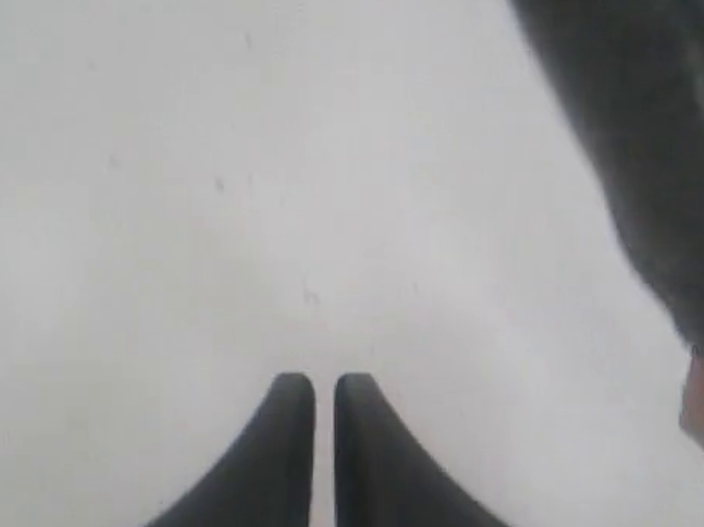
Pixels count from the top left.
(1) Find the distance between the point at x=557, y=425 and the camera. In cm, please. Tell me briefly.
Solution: I'd say 70.1 centimetres.
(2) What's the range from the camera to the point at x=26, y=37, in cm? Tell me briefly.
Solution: About 58.1 centimetres from the camera.
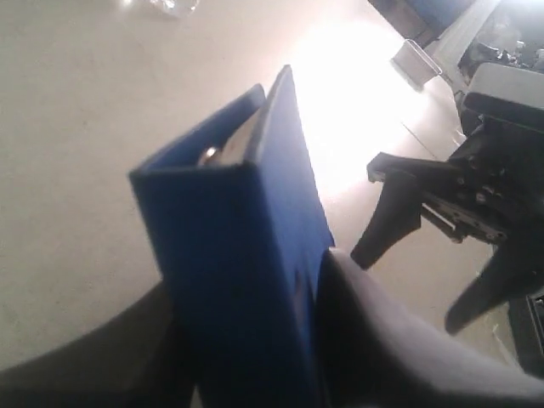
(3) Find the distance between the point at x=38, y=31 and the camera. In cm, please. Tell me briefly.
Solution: I'd say 28.2 centimetres.
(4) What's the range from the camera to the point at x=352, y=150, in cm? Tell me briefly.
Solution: About 51.6 centimetres from the camera.
